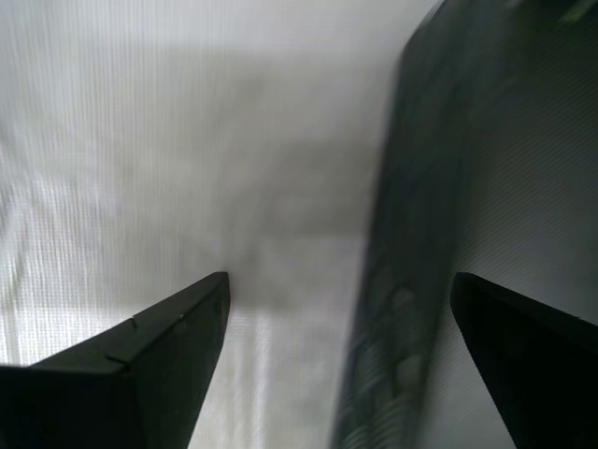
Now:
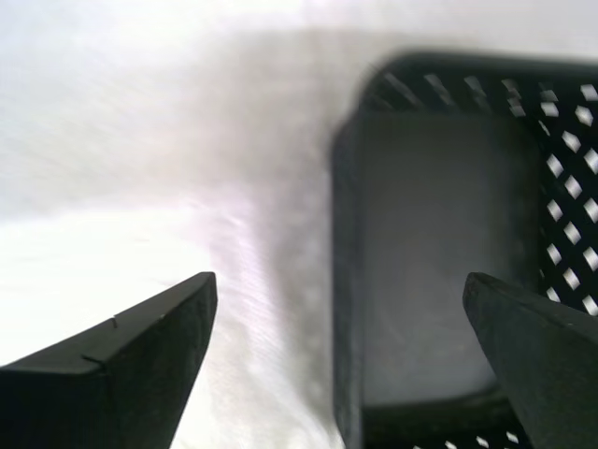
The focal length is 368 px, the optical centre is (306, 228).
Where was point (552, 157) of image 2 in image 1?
out of view
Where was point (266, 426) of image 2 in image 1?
out of view
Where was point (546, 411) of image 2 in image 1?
on the gripper
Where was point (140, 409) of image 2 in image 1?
on the gripper
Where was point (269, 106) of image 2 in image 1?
out of view
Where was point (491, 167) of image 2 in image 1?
out of view
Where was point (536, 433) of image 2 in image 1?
on the gripper
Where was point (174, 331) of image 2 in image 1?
on the gripper
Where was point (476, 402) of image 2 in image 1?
out of view
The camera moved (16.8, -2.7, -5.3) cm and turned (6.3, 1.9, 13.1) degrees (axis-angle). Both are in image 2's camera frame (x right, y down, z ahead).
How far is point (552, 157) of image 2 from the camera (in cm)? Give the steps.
Match in image 1: out of view, so can't triangulate
Depth by eye ~ 21.1 cm
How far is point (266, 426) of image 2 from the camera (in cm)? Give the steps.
Match in image 1: out of view, so can't triangulate
Depth by eye ~ 19.4 cm
